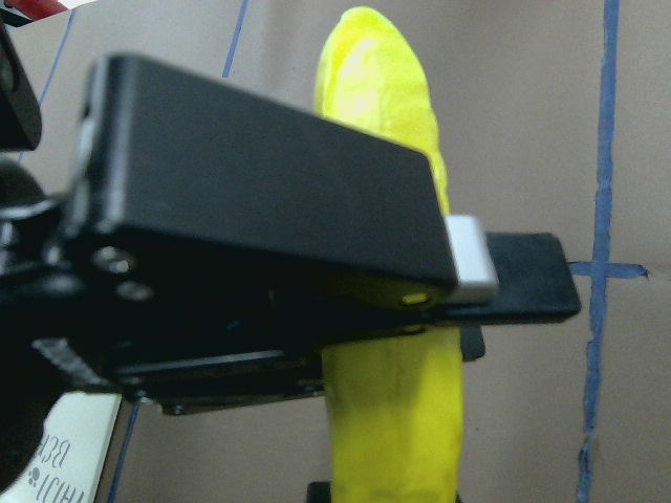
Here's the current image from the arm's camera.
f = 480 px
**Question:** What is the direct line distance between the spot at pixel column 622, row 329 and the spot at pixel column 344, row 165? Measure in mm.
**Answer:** The vector from the spot at pixel column 622, row 329 to the spot at pixel column 344, row 165 has a length of 295 mm.

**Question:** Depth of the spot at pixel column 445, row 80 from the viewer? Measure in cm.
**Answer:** From the viewpoint of this photo, the spot at pixel column 445, row 80 is 42.3 cm away.

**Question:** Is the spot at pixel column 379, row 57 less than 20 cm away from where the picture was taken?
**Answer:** Yep

